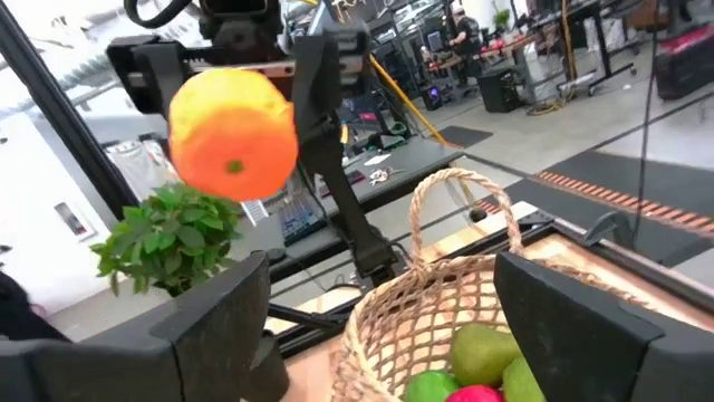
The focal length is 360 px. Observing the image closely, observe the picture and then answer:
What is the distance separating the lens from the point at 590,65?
4463mm

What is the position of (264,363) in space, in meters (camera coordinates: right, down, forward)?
(-0.154, 0.278, 0.624)

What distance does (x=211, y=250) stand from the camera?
21.48 inches

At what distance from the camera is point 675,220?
1843 mm

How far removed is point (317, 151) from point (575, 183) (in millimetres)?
2535

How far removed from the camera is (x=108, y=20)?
3974 mm

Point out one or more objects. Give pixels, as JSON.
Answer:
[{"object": "orange", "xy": [233, 133]}]

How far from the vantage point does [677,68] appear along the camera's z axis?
3077 mm

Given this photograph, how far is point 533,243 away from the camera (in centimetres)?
73.4

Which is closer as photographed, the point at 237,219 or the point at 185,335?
the point at 185,335

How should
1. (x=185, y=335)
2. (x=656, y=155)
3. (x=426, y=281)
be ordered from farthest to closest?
(x=656, y=155) > (x=426, y=281) > (x=185, y=335)

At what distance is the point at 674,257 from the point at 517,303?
210.8 centimetres

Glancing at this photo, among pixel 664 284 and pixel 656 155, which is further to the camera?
pixel 656 155

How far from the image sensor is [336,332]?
0.756 m

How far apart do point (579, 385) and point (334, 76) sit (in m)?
0.255

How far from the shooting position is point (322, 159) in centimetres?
61.7

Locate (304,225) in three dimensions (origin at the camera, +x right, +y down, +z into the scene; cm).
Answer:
(-16.4, 7.2, 119.0)

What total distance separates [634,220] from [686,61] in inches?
84.92
